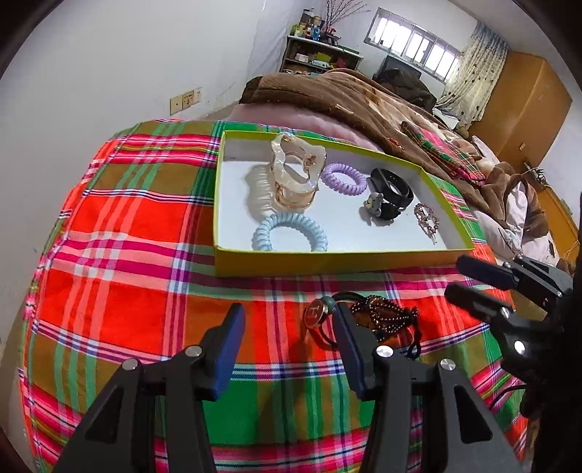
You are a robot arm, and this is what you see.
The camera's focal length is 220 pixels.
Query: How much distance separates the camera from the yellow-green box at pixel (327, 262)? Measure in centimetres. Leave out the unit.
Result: 14.8
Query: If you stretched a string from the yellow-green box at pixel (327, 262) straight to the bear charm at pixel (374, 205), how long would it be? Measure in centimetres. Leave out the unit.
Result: 10.0
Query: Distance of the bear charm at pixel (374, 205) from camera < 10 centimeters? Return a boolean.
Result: False
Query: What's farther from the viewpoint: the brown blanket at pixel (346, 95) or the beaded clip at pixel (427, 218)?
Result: brown blanket
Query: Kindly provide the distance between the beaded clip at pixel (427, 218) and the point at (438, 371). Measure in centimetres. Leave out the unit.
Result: 23.8
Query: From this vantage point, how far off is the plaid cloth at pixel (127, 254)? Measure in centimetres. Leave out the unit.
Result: 13.0
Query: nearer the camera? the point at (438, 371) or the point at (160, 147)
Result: point at (438, 371)
